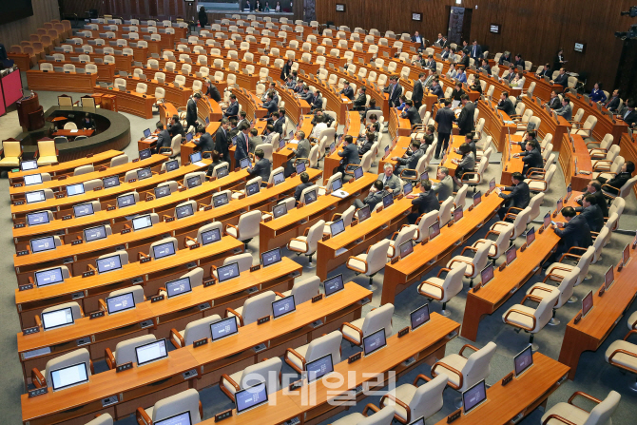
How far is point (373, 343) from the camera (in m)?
6.758
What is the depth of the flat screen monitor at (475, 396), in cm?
589.1
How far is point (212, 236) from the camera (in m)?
9.203
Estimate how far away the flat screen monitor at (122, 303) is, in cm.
729.3
